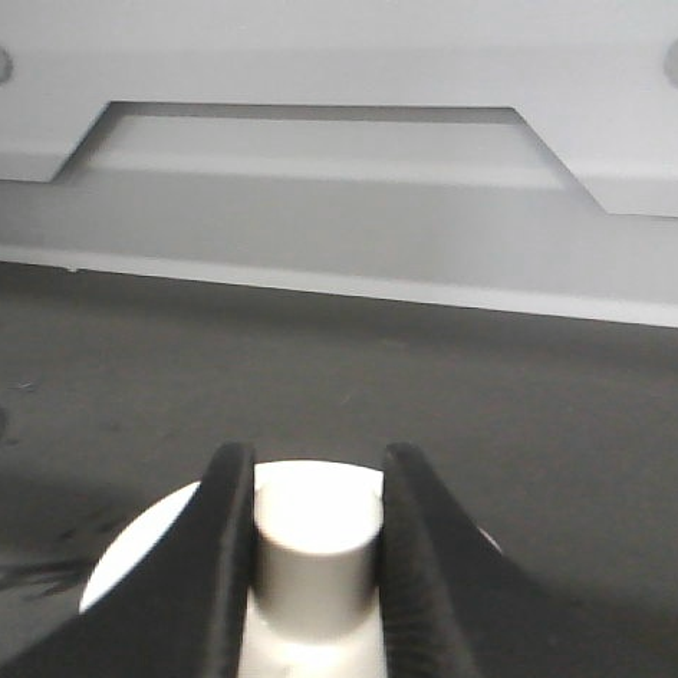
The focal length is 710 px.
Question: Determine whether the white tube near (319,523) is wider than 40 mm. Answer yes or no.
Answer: No

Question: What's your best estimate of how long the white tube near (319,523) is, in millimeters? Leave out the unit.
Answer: 26

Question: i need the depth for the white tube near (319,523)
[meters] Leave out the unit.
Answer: 0.107

